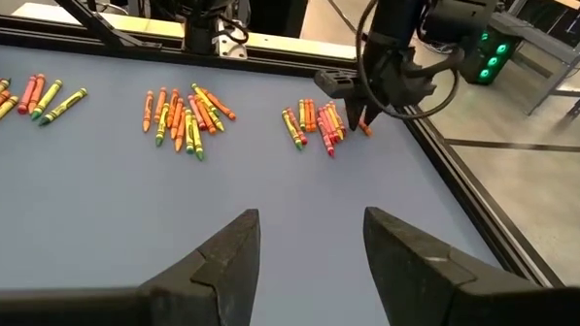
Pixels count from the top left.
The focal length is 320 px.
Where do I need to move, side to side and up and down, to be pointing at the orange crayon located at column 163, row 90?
0.190 m to the left, 0.003 m up
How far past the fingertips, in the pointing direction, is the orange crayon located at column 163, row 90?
0.400 m
